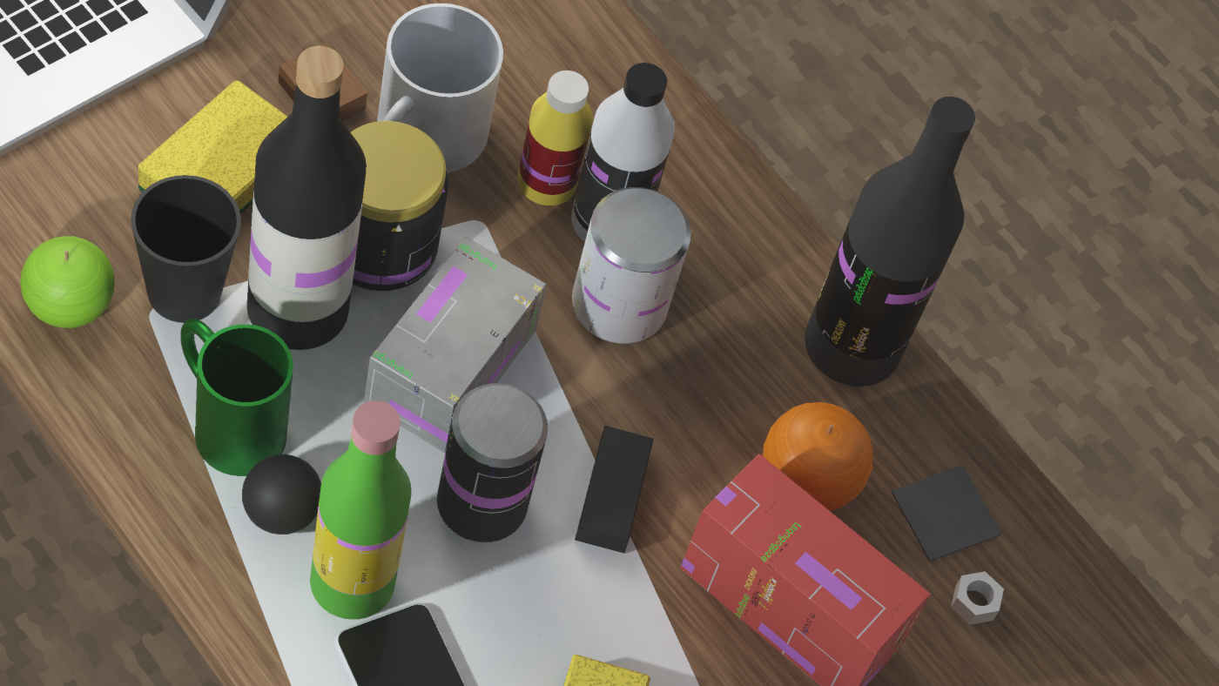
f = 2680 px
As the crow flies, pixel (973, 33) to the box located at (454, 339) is six feet.
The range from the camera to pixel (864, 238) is six feet.
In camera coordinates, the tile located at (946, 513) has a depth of seven feet.
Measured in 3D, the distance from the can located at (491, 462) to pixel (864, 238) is one foot.
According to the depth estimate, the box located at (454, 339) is six feet from the camera.
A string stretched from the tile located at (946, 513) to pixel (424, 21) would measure two feet.
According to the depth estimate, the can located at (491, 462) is six feet from the camera.
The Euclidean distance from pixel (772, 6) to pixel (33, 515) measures four feet.
